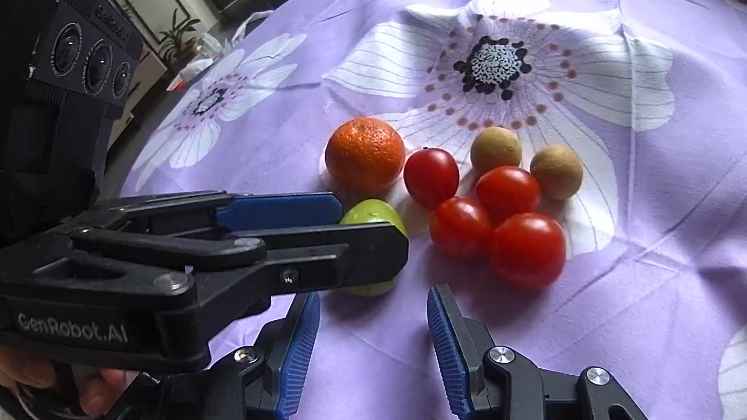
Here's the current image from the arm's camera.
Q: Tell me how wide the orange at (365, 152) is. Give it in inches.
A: 1.6 in
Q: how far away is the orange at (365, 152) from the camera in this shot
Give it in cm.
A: 16.0 cm
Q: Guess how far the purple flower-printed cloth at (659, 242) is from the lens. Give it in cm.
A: 10.6 cm
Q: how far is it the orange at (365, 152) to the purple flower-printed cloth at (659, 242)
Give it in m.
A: 0.147 m
